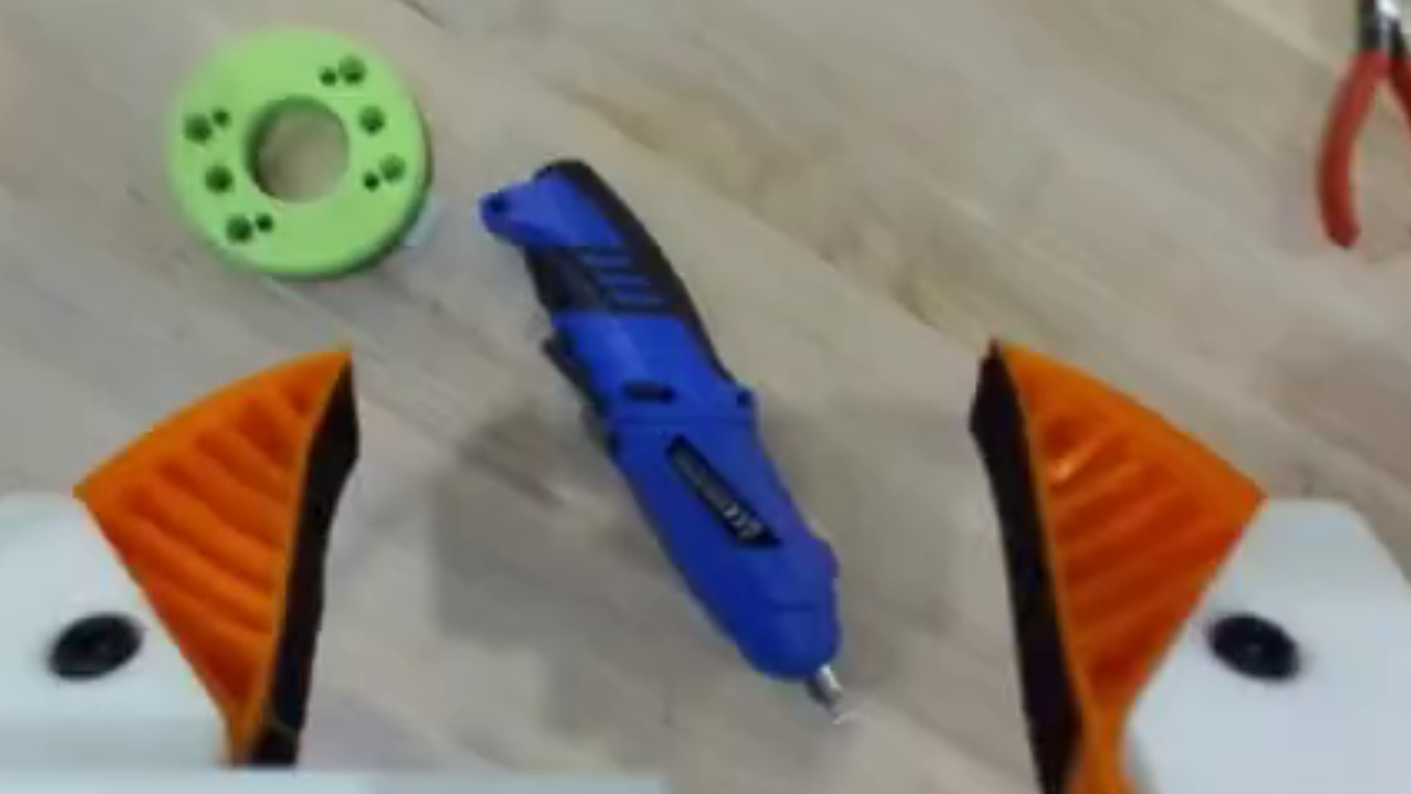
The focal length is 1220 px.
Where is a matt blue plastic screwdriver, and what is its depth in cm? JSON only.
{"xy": [625, 343], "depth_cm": 42.0}
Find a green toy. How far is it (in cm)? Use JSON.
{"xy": [280, 71], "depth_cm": 43.3}
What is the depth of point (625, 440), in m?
0.422
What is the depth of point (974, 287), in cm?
48.2
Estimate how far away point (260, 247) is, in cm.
42.8
